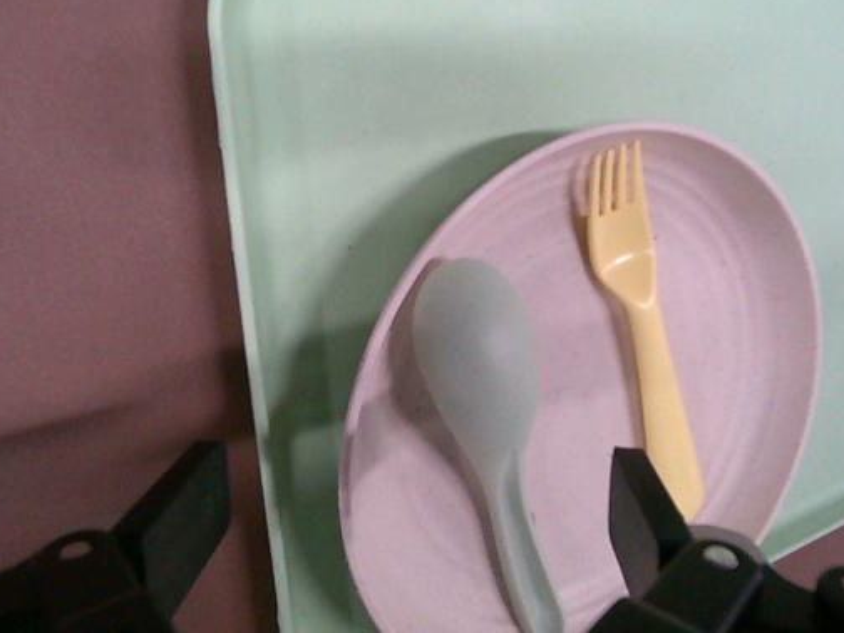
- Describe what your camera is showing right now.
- A pink plate holding a grey spoon and a yellow fork sits on a pale green tray on a reddish-brown surface, with black gripper fingers at the bottom of the view.
- Aligning with the fork at (640, 300). Lateral correction? Vertical correction? Report lengths in cm. Reply in plain English.
- Adjust 7.4 centimetres right and 3.4 centimetres up.
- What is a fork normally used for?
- A fork is used for picking up food and eating it.
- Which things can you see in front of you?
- Tray, plate, spoon, fork
